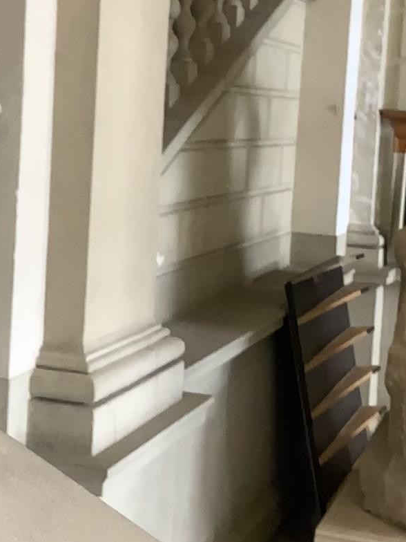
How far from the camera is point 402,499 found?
16.1 ft

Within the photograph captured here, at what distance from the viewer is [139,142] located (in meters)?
3.73

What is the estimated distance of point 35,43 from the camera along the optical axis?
10.8ft

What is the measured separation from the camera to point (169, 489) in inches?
154

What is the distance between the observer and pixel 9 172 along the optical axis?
3321 mm

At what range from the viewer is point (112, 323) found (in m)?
3.71

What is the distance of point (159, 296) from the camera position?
13.4 feet
